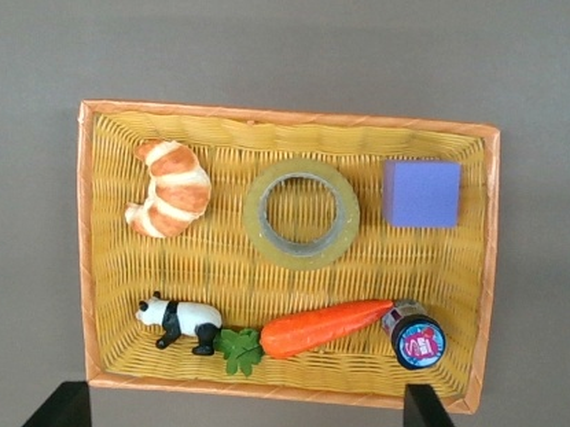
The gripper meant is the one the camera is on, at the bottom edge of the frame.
To be level with the tape @ (302, 213), the gripper must still advance 40.5 cm.
The straight-line distance between the gripper tips and the tray @ (87, 251) is 39.4 cm.
To reach the tape @ (302, 213), the hand has to go right.
